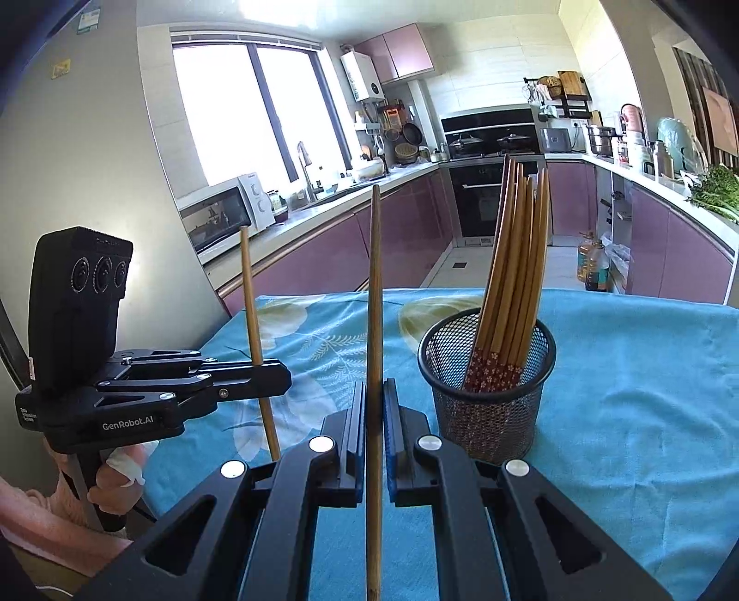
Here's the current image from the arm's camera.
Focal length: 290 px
Point (426, 135) appears at a camera distance of 94 inches.
distance from point (387, 396) to point (433, 352) is roughly 4 inches
The distance from point (425, 363) to point (156, 153) is 27 inches.
The segment joining point (172, 164) and point (426, 135) has a length of 93 inches.
Point (425, 363) has a depth from the camera of 7 inches.
The range from the camera to point (156, 153) is 16 inches.
The camera is separated from point (380, 171) by 80 inches.
Seen from the camera, point (387, 396) lies at a depth of 4 inches.
